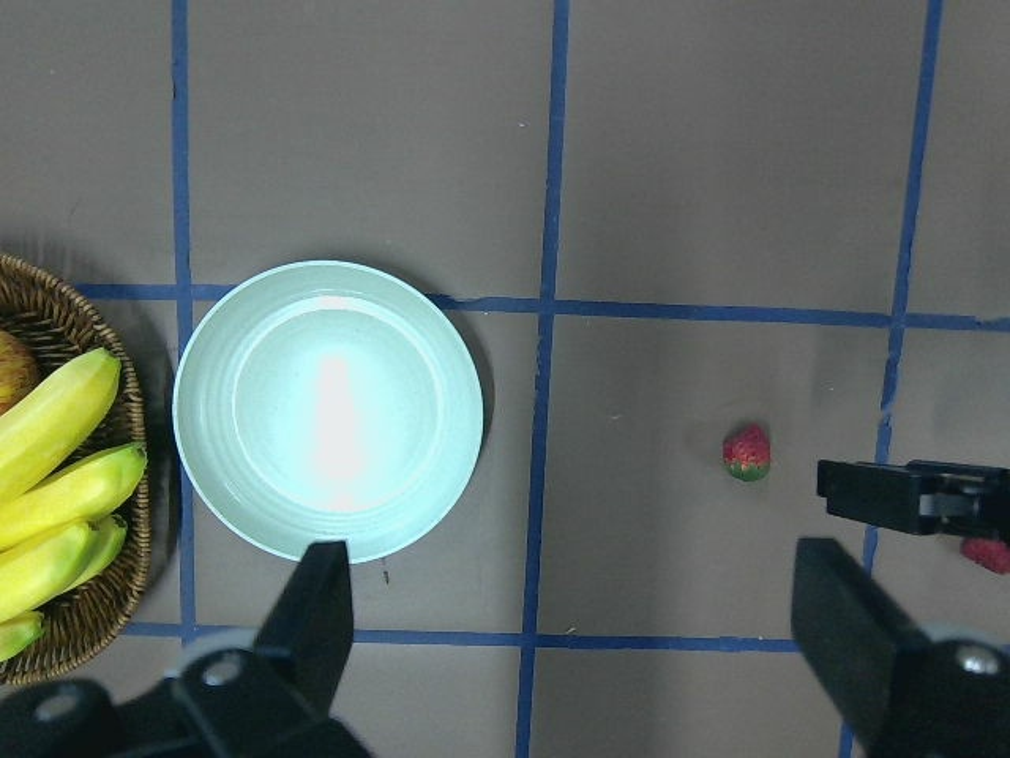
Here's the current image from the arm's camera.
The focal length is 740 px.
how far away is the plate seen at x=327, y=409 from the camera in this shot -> approximately 48.6 cm
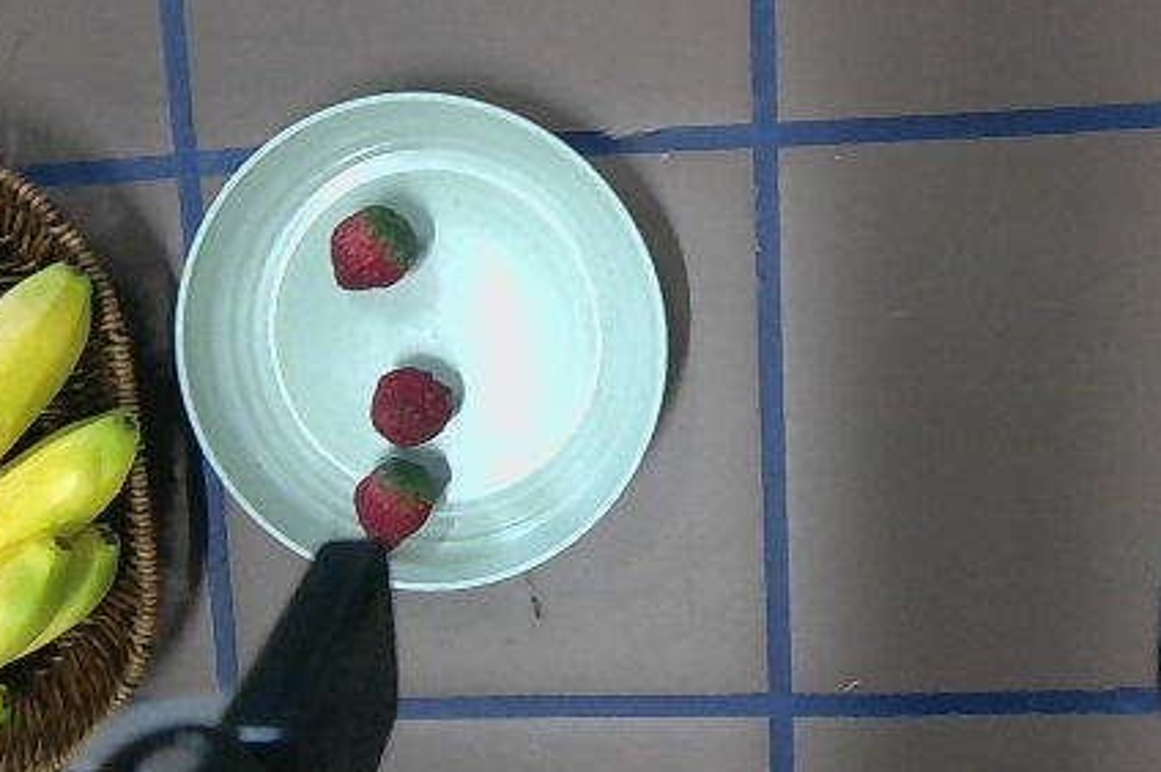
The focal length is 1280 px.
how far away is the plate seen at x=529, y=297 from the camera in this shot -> approximately 51.0 cm
